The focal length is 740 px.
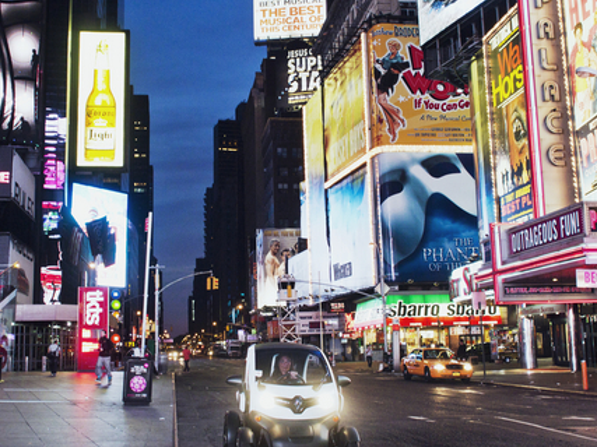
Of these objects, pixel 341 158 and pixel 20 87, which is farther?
pixel 341 158

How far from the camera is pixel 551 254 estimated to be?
99.1ft

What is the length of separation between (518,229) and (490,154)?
11373 mm

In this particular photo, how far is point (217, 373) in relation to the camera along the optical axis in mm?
47734

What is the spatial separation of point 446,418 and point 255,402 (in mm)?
9180

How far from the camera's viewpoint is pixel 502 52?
1668 inches

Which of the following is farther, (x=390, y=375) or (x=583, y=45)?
(x=390, y=375)

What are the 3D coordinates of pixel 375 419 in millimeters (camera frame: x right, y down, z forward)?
(1842, 4700, 17619)

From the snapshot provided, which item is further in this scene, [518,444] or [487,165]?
[487,165]

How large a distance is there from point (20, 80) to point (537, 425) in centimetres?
5420

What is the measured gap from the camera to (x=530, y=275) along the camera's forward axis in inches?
1313

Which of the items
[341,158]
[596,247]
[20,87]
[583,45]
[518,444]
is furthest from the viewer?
[341,158]

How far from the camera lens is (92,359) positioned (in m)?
43.9

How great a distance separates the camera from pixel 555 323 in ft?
159

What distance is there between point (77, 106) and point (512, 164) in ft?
130

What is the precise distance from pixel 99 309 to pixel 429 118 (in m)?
37.0

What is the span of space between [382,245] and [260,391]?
58.1 meters

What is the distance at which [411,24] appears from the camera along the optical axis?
69344mm

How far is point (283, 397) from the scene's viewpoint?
9.96 metres

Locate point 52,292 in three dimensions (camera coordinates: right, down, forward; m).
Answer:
(-21.39, 6.02, 64.13)

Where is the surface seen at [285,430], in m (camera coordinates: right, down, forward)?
(-0.16, 2.73, 9.70)

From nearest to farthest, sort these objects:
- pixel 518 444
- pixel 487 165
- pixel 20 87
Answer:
1. pixel 518 444
2. pixel 487 165
3. pixel 20 87

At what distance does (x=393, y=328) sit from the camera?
176 feet
